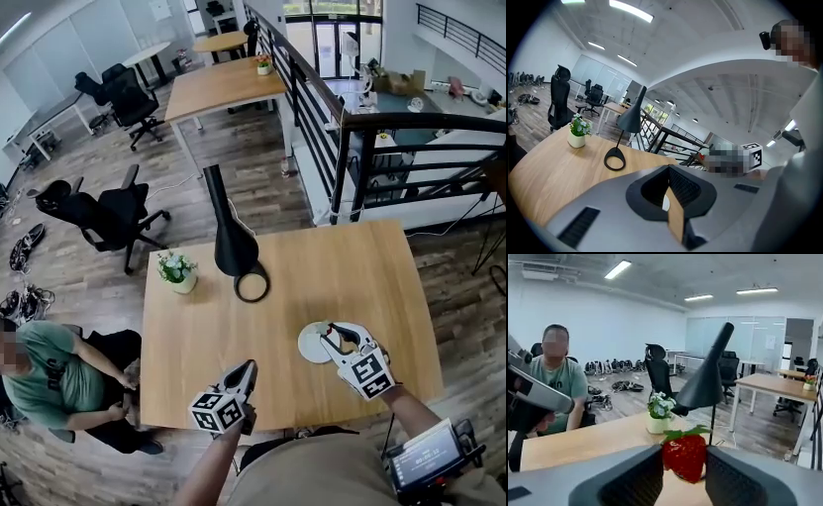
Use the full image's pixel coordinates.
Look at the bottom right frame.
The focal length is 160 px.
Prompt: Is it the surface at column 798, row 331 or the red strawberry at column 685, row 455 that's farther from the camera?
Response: surface at column 798, row 331

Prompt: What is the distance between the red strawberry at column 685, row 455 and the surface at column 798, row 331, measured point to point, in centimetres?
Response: 549.5

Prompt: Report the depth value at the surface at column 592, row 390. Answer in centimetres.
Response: 325.1

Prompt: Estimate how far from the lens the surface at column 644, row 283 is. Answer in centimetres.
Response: 516.6

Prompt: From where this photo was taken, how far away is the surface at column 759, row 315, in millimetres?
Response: 4285

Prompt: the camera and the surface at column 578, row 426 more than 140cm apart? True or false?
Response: False

